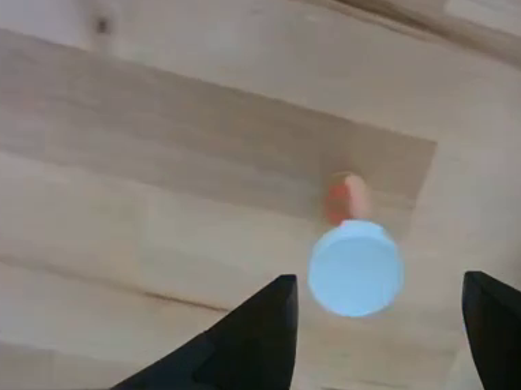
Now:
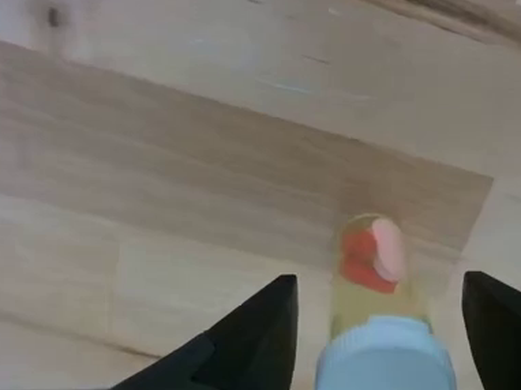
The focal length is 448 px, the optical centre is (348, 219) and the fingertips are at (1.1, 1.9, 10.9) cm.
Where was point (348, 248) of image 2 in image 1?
[327, 200]
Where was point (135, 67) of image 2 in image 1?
[164, 62]
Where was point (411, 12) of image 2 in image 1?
[369, 19]
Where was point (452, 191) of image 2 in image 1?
[405, 153]
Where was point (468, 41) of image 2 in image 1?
[412, 40]
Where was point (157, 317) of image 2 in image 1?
[178, 264]
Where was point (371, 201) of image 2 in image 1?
[344, 161]
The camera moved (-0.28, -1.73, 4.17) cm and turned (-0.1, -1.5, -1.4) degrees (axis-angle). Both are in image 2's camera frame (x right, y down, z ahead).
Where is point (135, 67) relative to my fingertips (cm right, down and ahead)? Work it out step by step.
Same point in image 1: (164, 62)
Lens distortion: small
With the camera's turn undone = (164, 62) rotated by (0.1, 1.5, 1.4) degrees = (181, 58)
Shift in x = 181 - 135 = 46 px
Pixels from centre = 181 - 348 = -167 px
Depth = (focal length * move right - pixels from centre * move ahead) / shift = (448 * (-0.28) - (-167) * 4.17) / 46 = (-125.44 - (-696.39)) / 46 = 570.95 / 46 = 12.4 cm
Right of the camera = (x - centre x) * depth / focal length = (135 - 348) * 12.4 / 448 = -5.9 cm
Down from the camera = (y - centre y) * depth / focal length = (67 - 219) * 12.4 / 448 = -4.2 cm
Offset = (right, down, depth) - fingertips = (-5.9, -4.2, 12.4) - (1.1, 1.9, 10.9) = (-7.0, -6.1, 1.5) cm
Between the fingers? no
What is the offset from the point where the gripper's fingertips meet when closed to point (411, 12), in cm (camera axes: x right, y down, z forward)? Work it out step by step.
Same point in image 1: (369, 19)
Lens distortion: small
With the camera's turn undone = (369, 19) rotated by (0.1, 1.5, 1.4) degrees = (386, 18)
Shift in x = 386 - 411 = -25 px
Pixels from centre = 386 - 348 = 38 px
Depth = (focal length * move right - pixels from centre * move ahead) / shift = (448 * (-0.28) - 38 * 4.17) / (-25) = (-125.44 - 158.46) / (-25) = -283.9 / (-25) = 11.4 cm
Right of the camera = (x - centre x) * depth / focal length = (411 - 348) * 11.4 / 448 = 1.6 cm
Down from the camera = (y - centre y) * depth / focal length = (12 - 219) * 11.4 / 448 = -5.3 cm
Offset = (right, down, depth) - fingertips = (1.6, -5.3, 11.4) - (1.1, 1.9, 10.9) = (0.5, -7.2, 0.5) cm
Between the fingers? no
